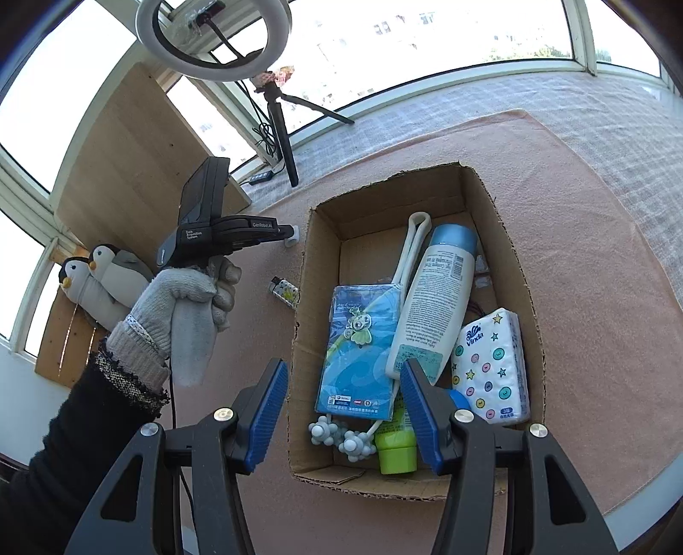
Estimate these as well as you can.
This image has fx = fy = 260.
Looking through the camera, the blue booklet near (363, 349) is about 20.0 centimetres away.
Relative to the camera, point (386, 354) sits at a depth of 19.2 centimetres.
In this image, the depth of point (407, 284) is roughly 22.1 centimetres.
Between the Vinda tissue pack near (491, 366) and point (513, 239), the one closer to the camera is the Vinda tissue pack near (491, 366).
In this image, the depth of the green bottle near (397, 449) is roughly 16.2 centimetres.
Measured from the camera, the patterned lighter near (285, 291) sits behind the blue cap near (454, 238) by 10.6 centimetres.
